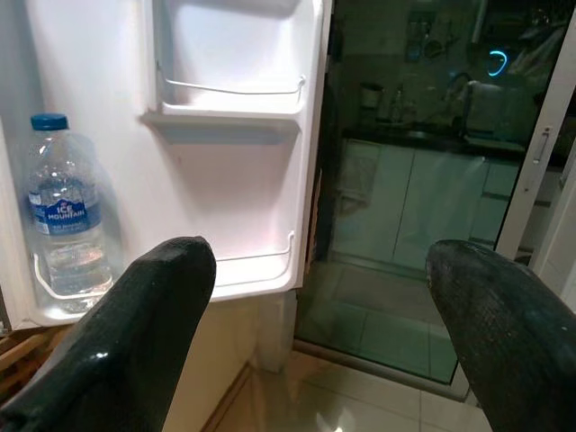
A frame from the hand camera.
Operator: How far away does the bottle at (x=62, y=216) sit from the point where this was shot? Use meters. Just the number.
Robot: 0.343
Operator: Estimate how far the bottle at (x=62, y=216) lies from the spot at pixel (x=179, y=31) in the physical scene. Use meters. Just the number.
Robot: 0.213
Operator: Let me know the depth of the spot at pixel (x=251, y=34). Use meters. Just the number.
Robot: 0.393
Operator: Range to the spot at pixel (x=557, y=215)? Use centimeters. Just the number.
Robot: 86.8
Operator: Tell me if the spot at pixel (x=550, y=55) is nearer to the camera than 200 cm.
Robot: Yes
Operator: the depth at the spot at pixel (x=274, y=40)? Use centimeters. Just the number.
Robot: 40.0
